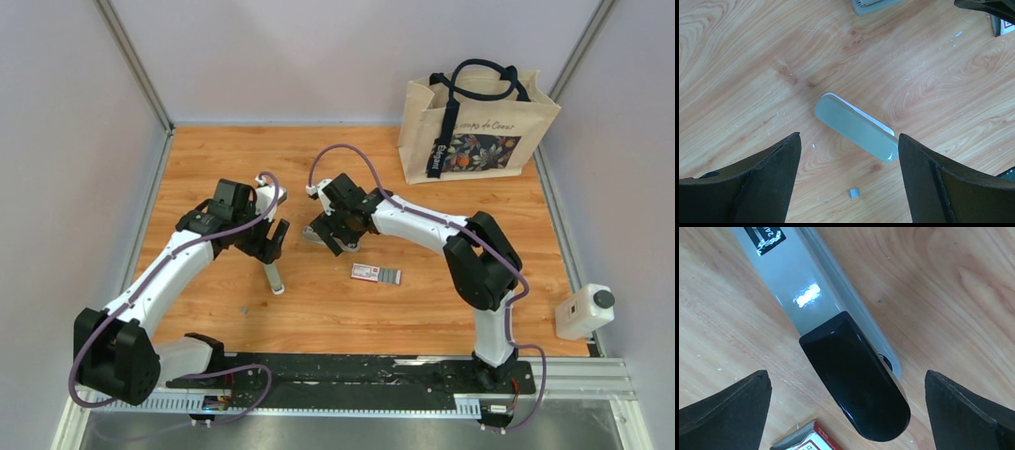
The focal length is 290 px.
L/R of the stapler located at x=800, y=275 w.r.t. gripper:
left
